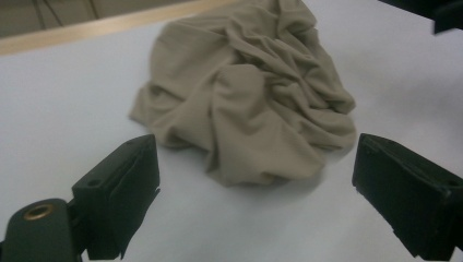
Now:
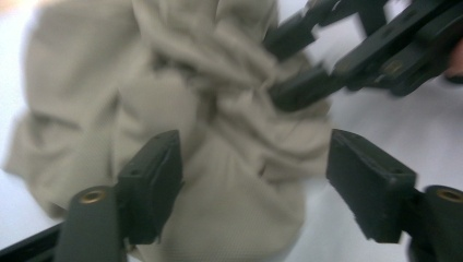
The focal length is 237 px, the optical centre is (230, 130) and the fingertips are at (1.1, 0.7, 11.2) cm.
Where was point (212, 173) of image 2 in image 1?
[268, 127]
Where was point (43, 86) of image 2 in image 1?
[160, 70]
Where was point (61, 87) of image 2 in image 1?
[172, 72]
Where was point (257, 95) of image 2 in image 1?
[301, 85]
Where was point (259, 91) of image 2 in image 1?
[302, 82]
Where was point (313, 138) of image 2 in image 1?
[336, 119]
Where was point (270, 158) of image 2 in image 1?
[306, 124]
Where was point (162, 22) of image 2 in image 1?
[243, 35]
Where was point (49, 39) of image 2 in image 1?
[168, 43]
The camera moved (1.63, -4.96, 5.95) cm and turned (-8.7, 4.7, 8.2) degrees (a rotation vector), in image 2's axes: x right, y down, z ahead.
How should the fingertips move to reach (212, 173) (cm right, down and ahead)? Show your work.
In image 1: (268, 127)
Lens distortion: small
With the camera's turn undone = (268, 127) rotated by (8.7, -4.7, -8.2) degrees = (245, 87)
Parallax in y = 87 - 173 = -86 px
Pixels from centre = 87 - 130 = -43 px
Depth = (focal length · move down - pixels from centre · move ahead) / parallax = (237 · (-4.96) - (-43) · 5.95) / (-86) = (-1175.52 - (-255.85)) / (-86) = -919.67 / (-86) = 10.7 cm
Right of the camera = (x - centre x) · depth / focal length = (212 - 230) · 10.7 / 237 = -0.8 cm
Down from the camera = (y - centre y) · depth / focal length = (173 - 130) · 10.7 / 237 = 1.9 cm
From the fingertips = (right, down, depth) - fingertips = (-0.8, 1.9, 10.7) - (1.1, 0.7, 11.2) = (-1.9, 1.2, -0.5) cm
Between the fingers? maybe
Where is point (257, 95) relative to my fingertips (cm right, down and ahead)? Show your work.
In image 1: (301, 85)
Lens distortion: small
With the camera's turn undone = (301, 85) rotated by (8.7, -4.7, -8.2) degrees = (273, 39)
Parallax in y = 39 - 95 = -56 px
Pixels from centre = 39 - 130 = -91 px
Depth = (focal length · move down - pixels from centre · move ahead) / parallax = (237 · (-4.96) - (-91) · 5.95) / (-56) = (-1175.52 - (-541.45)) / (-56) = -634.07 / (-56) = 11.3 cm
Right of the camera = (x - centre x) · depth / focal length = (257 - 230) · 11.3 / 237 = 1.3 cm
Down from the camera = (y - centre y) · depth / focal length = (95 - 130) · 11.3 / 237 = -1.7 cm
From the fingertips = (right, down, depth) - fingertips = (1.3, -1.7, 11.3) - (1.1, 0.7, 11.2) = (0.2, -2.4, 0.1) cm
Between the fingers? no
